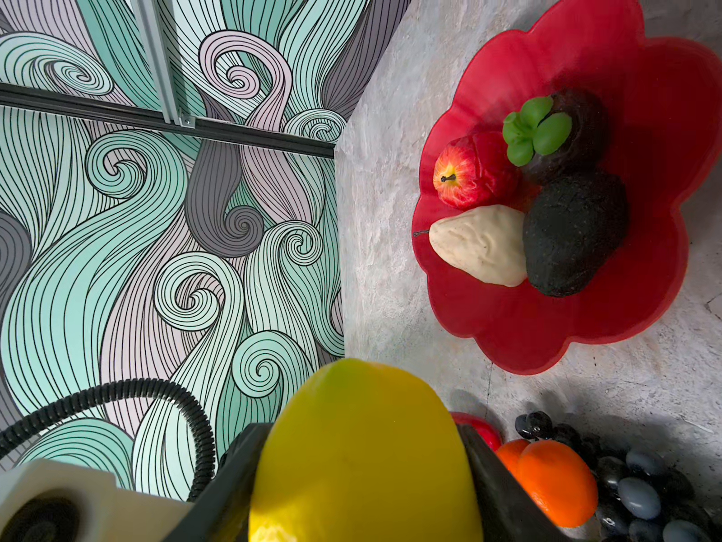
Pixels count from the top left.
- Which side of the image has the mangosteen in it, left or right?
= right
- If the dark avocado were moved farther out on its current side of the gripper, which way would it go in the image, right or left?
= right
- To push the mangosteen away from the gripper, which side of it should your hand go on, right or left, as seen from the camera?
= left
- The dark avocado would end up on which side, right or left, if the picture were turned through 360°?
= right
